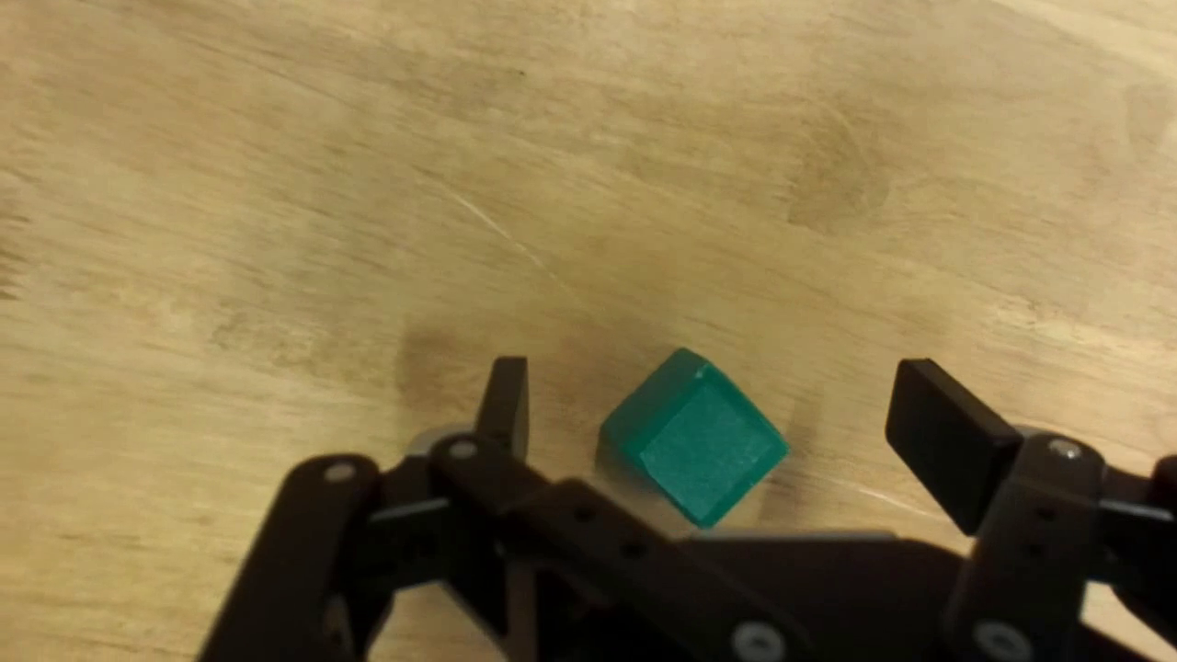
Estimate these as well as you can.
The green cube has a width of 4 cm.
